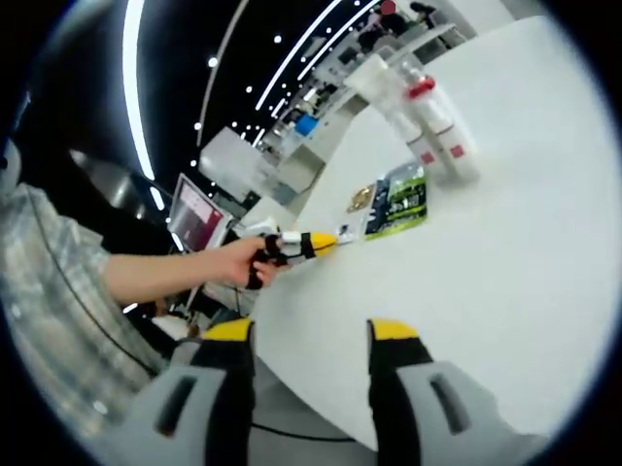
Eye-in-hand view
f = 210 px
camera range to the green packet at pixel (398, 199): 295 mm
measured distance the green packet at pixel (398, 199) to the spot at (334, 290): 174 mm
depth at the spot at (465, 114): 249 mm
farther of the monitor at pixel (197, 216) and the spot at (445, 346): the monitor at pixel (197, 216)
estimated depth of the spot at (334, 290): 302 mm
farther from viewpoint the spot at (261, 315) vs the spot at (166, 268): the spot at (261, 315)
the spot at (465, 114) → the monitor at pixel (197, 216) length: 835 mm
